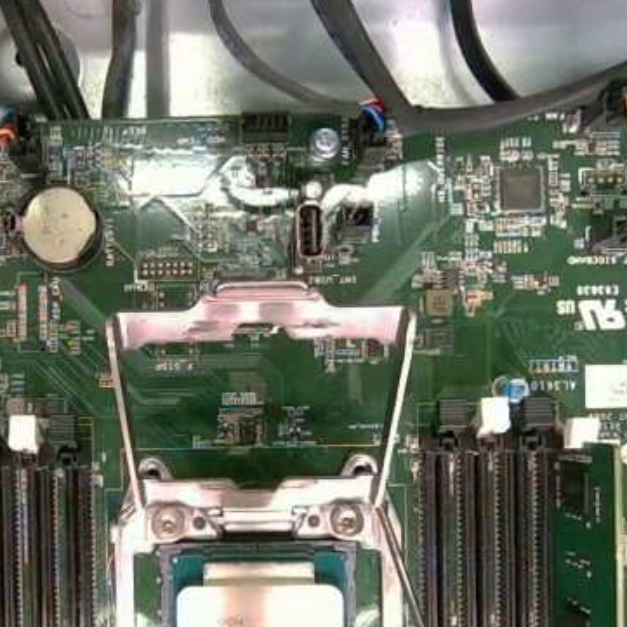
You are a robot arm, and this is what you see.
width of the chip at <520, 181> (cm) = 1
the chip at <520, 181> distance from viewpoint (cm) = 18
